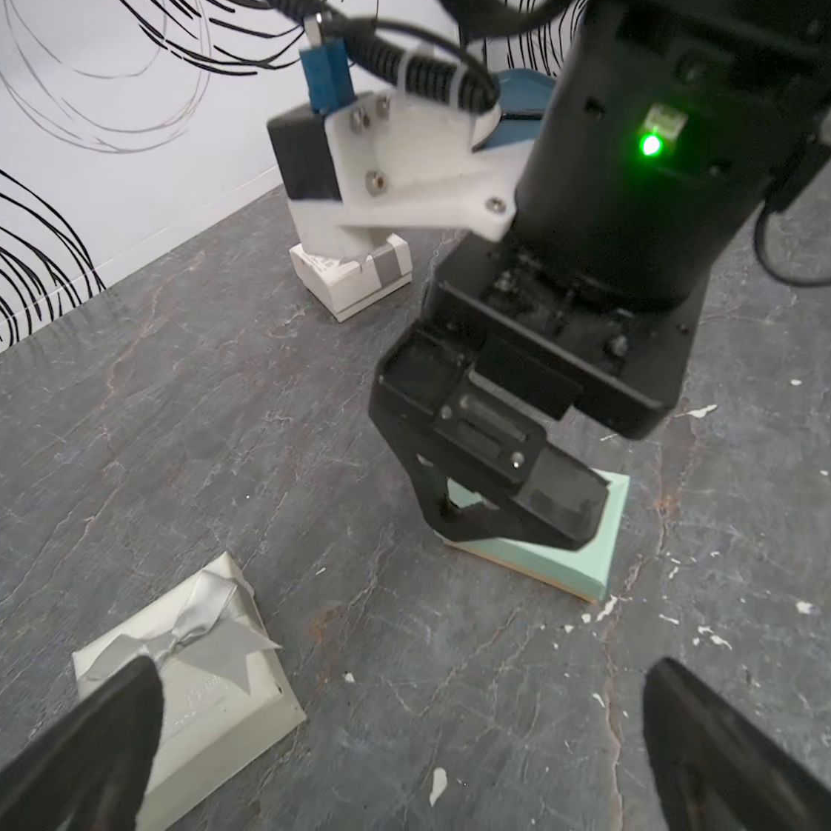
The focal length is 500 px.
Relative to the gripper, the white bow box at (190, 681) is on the left.
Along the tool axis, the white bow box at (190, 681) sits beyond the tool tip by 66 millimeters.
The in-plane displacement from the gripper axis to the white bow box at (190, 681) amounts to 86 millimeters to the left and 99 millimeters down.
